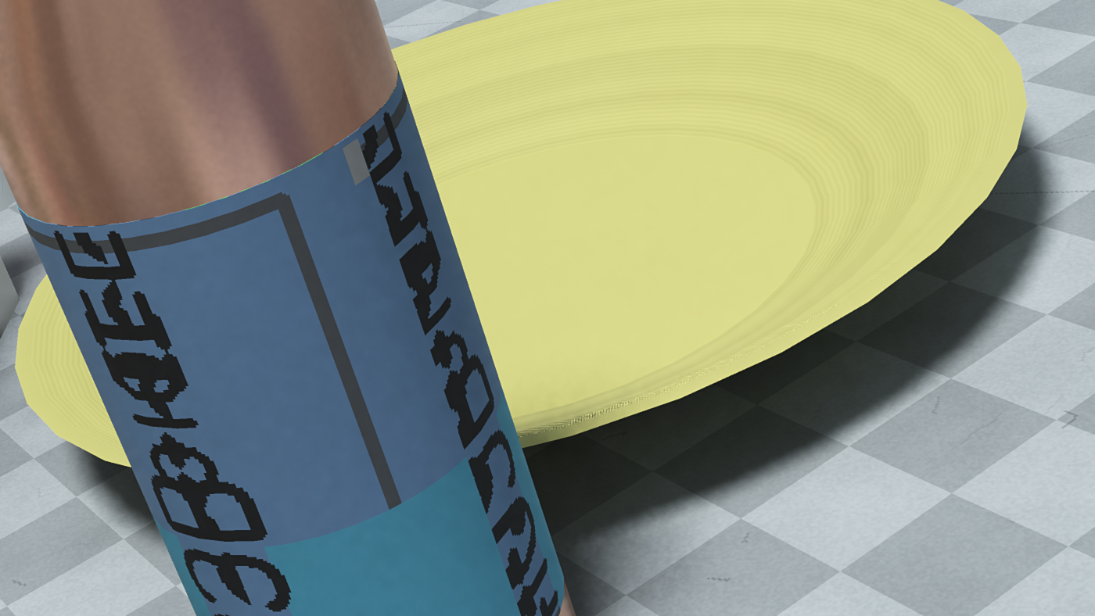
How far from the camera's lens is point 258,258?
22.8cm

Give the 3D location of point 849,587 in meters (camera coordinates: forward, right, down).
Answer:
(0.286, 0.044, 0.040)

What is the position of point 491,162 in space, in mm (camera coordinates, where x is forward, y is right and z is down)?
(446, -13, -33)

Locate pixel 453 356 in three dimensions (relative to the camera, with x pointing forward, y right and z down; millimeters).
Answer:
(249, -12, 6)

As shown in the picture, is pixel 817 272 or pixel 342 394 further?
pixel 817 272

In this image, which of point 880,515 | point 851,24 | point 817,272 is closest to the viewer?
point 880,515

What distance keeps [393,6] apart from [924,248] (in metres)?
0.293

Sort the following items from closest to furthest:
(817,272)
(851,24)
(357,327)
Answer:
1. (357,327)
2. (817,272)
3. (851,24)

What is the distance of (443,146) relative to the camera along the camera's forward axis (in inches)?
17.81

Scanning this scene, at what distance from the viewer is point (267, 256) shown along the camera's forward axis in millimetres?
228

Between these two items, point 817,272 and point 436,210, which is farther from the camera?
point 817,272

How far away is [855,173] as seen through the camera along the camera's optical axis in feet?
1.261

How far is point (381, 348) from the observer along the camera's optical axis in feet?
0.783

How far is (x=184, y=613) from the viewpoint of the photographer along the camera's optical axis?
32.7 centimetres

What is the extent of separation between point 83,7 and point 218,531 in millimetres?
69

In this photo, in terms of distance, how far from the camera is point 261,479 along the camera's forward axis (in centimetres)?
24.1

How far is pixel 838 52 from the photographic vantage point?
16.50 inches

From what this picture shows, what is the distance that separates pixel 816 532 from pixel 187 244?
0.386 feet

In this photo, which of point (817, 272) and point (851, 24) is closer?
point (817, 272)

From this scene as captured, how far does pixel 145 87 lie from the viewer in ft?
0.711

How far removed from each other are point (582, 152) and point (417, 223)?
199 millimetres

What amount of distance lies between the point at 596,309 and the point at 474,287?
33 millimetres

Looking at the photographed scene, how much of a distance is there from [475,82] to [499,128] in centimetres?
1.6
